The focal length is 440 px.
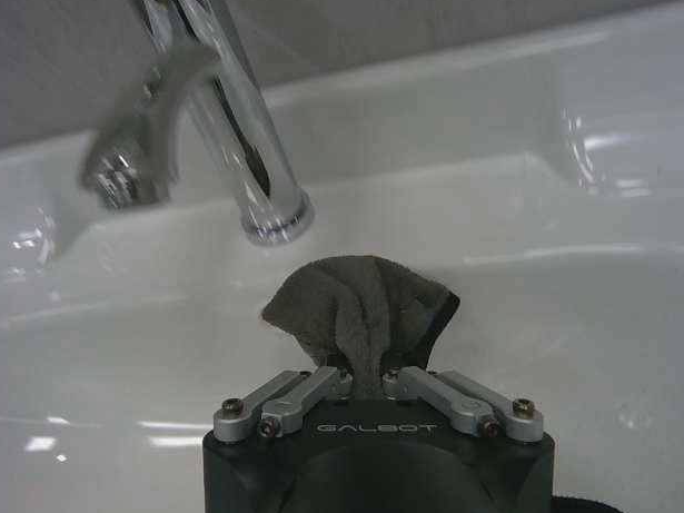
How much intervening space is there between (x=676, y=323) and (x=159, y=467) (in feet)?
1.081

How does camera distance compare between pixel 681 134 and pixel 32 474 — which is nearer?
pixel 681 134

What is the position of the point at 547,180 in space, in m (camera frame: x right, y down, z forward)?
(0.121, -0.045, 0.256)

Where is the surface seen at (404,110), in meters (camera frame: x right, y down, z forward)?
(0.040, -0.093, 0.277)

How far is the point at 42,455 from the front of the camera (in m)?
0.309

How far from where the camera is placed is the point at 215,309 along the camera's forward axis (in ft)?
0.943

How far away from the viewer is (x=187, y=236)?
307 millimetres

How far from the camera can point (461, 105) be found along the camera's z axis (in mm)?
271

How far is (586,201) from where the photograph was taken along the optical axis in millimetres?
245

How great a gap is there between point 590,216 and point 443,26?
0.144m

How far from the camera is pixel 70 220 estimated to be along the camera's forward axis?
328 millimetres

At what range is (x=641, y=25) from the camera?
0.781 ft

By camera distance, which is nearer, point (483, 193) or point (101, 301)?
point (483, 193)

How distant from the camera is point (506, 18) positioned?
0.260 metres

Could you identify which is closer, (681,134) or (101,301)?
(681,134)

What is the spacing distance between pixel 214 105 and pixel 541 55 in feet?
0.609

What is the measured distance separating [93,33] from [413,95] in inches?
8.18

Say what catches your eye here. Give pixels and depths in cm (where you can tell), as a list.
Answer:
- chrome tap (244, 126): 23.3 cm
- dark grey towel (363, 307)
